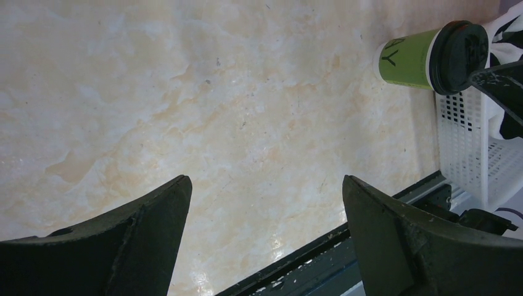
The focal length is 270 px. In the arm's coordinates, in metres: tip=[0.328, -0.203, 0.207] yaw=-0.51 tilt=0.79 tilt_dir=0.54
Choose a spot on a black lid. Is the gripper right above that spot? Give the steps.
Black lid: pixel (460, 49)
Spot straight below the gripper: (193, 135)
Offset right in the picture ≈ 0.297 m
Offset up in the picture ≈ 0.102 m
Picture right, in the arm's axes = (cos(yaw), sin(yaw)) = (cos(-0.51), sin(-0.51)) = (0.873, -0.488)
Picture up, in the arm's axes = (-sin(yaw), cos(yaw)) = (0.488, 0.873)
Move = offset right × picture right + offset up × picture up = 0.297 × (0.873, -0.488) + 0.102 × (0.488, 0.873) = (0.309, -0.056) m
Target = tip + move = (0.328, -0.203) + (0.309, -0.056) = (0.637, -0.259) m
Distance to move = √(0.309² + (-0.056)²) = 0.314 m
Lined up (within 0.02 m)? 0.314 ≥ 0.02, so no
